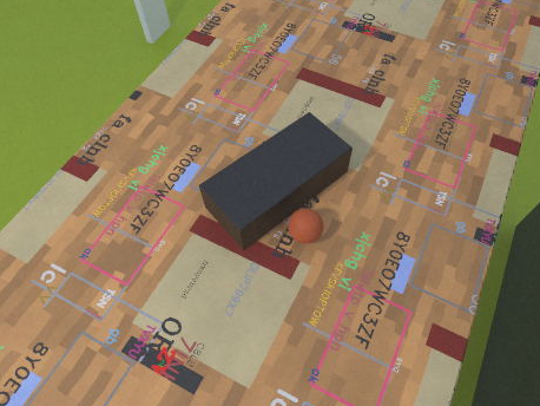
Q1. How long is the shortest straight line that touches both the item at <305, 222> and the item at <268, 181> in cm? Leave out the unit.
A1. 1.0

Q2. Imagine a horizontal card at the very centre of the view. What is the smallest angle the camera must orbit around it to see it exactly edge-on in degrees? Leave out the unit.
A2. 59

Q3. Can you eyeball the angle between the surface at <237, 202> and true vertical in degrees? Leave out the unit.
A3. 90

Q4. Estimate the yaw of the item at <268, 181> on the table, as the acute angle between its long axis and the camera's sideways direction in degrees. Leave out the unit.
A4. 40

